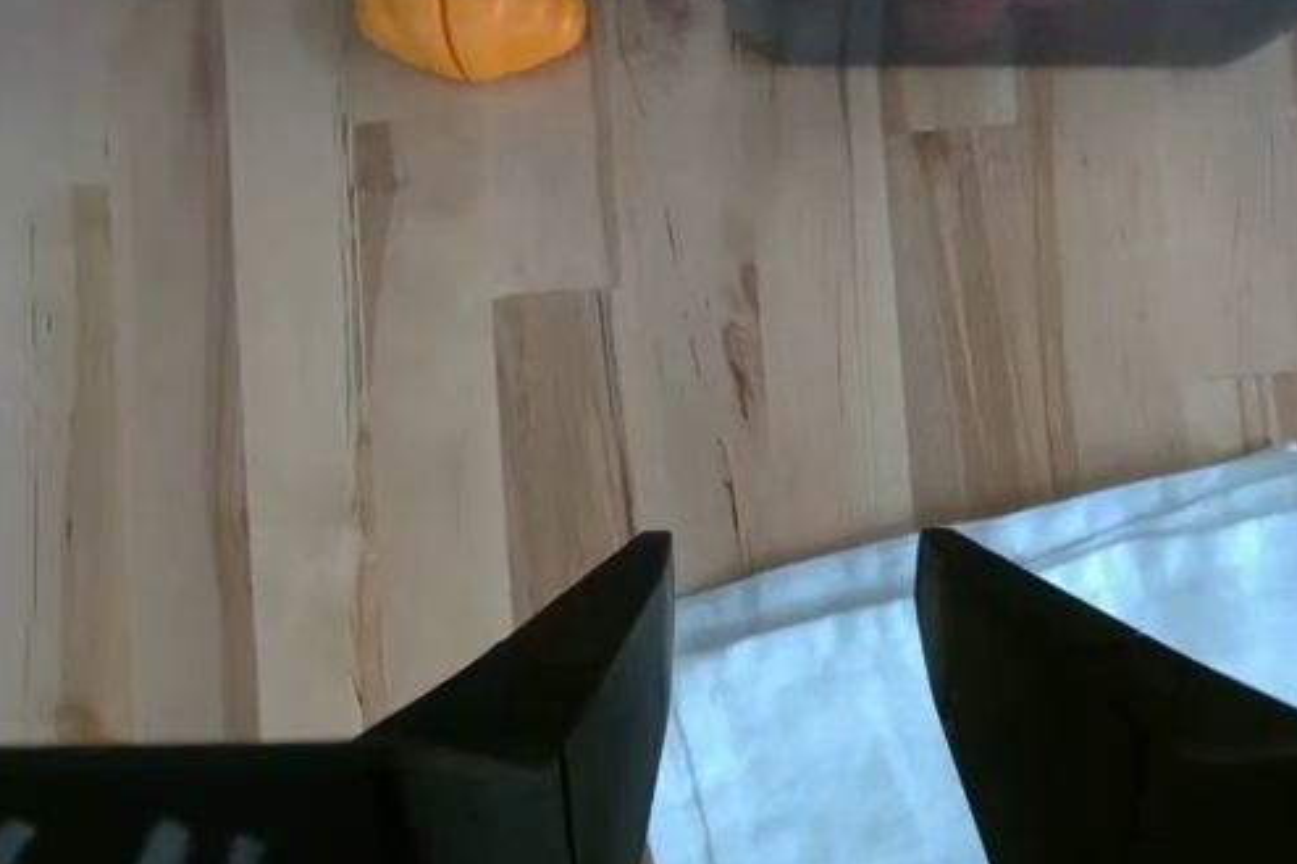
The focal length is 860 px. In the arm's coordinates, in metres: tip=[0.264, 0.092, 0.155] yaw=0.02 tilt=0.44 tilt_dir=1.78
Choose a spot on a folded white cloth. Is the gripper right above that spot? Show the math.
Folded white cloth: at (1235, 602)
Where the gripper would land: (806, 515)
Offset right in the picture ≈ 0.128 m
Offset up in the picture ≈ -0.025 m
Picture right, in the arm's axes = (cos(yaw), sin(yaw)) = (cos(0.02), sin(0.02)) = (1.000, 0.020)
Picture up, in the arm's axes = (-sin(yaw), cos(yaw)) = (-0.020, 1.000)
Move = offset right · picture right + offset up · picture up = 0.128 · (1.000, 0.020) + (-0.025) · (-0.020, 1.000) = (0.129, -0.022) m
Target = tip + move = (0.264, 0.092) + (0.129, -0.022) = (0.393, 0.070) m
Distance to move = √(0.129² + (-0.022)²) = 0.131 m
Lined up (within 0.02 m)? 0.131 ≥ 0.02, so no
